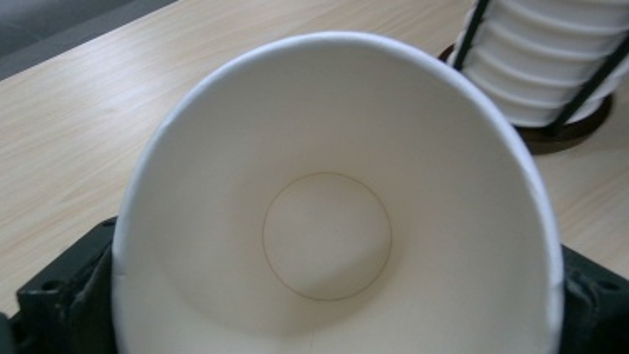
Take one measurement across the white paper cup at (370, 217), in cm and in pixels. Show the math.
Actual size ≈ 7.9 cm
Edges: (119, 217), (551, 217)
Apparent size = 551 − 119 = 432 px
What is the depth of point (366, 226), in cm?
11.7
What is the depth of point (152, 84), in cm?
28.9
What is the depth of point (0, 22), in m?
1.52
